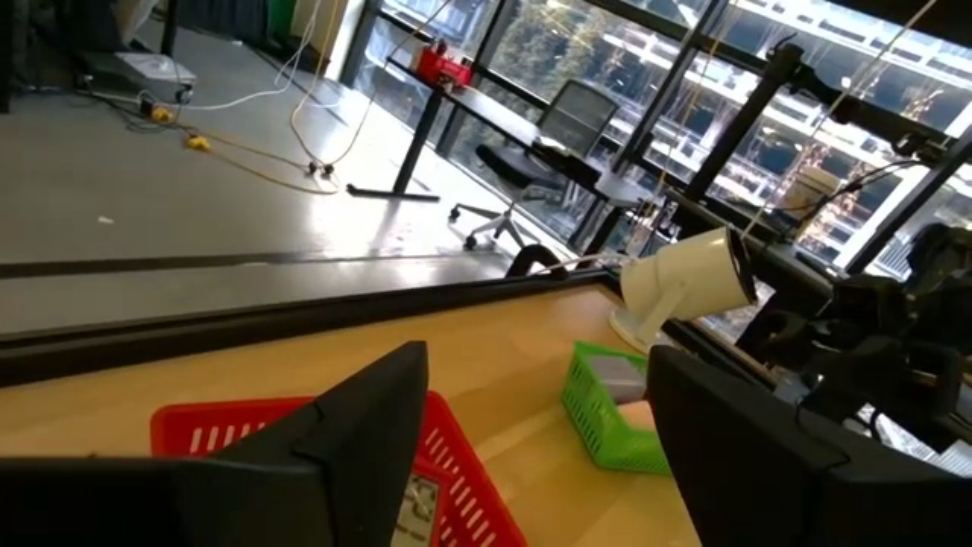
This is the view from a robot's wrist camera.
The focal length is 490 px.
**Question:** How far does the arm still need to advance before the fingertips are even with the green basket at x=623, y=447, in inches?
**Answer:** The green basket at x=623, y=447: 9.2 inches.

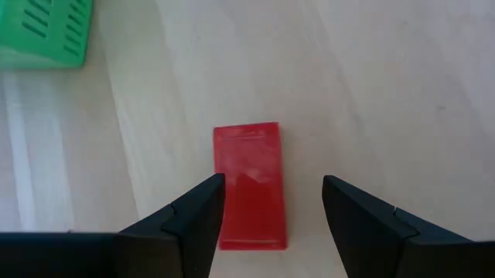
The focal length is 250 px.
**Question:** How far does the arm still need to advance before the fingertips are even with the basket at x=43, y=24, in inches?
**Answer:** The basket at x=43, y=24: 2.5 inches.

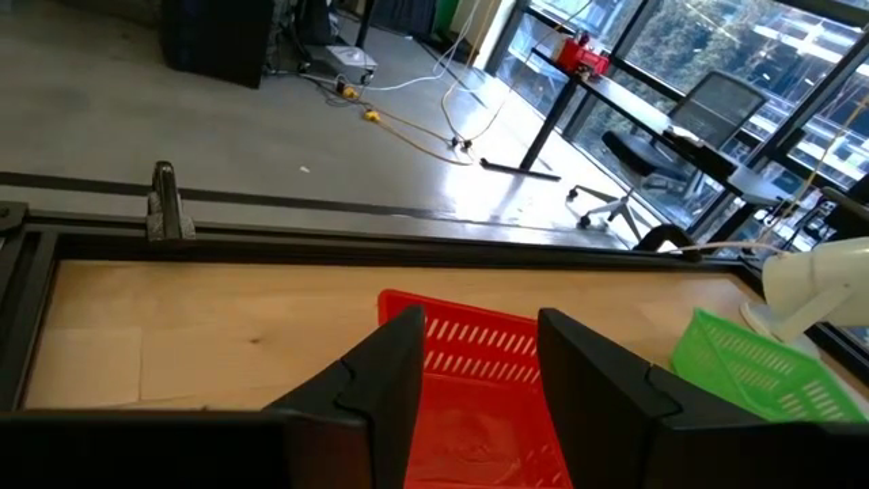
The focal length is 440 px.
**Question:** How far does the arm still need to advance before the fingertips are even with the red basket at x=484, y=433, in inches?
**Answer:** The red basket at x=484, y=433: 4.9 inches.

